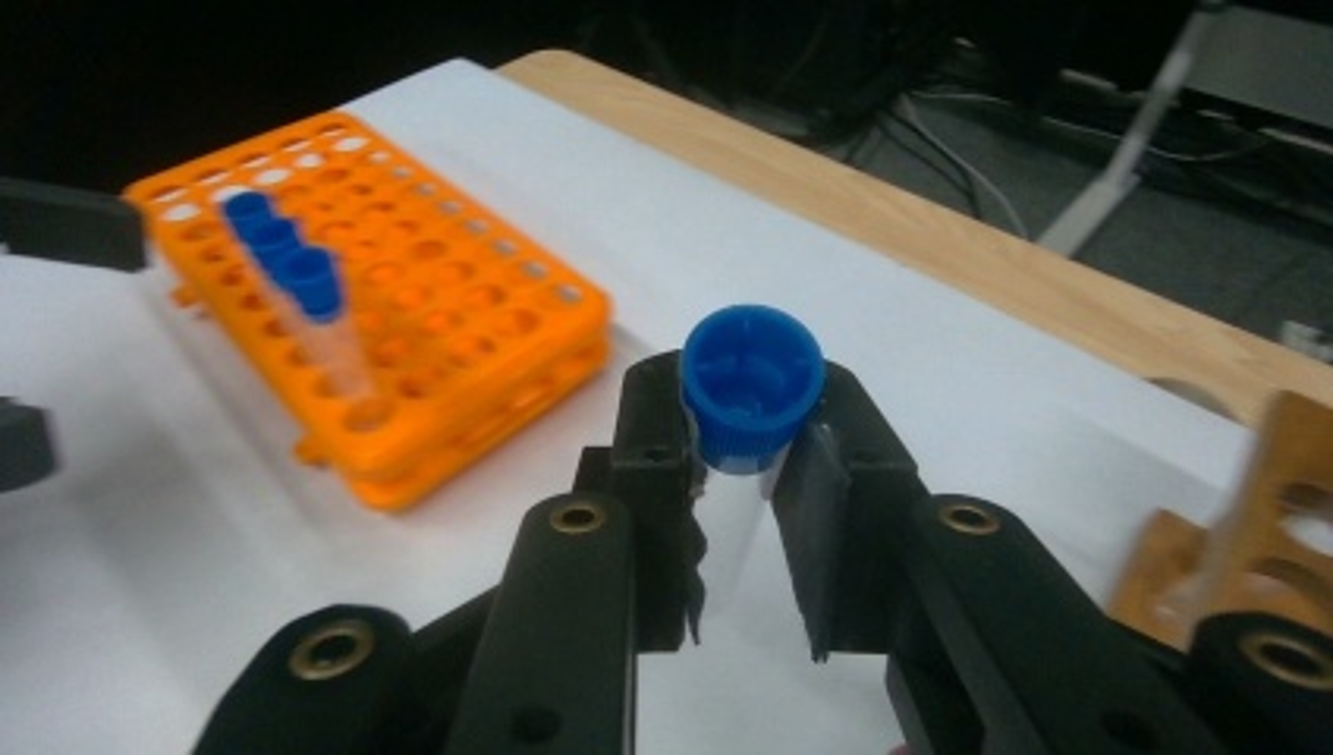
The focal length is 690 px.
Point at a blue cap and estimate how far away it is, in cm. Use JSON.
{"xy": [752, 360], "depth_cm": 9.2}
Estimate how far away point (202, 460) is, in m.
0.29
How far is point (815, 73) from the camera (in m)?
1.49
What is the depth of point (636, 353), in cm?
33.4
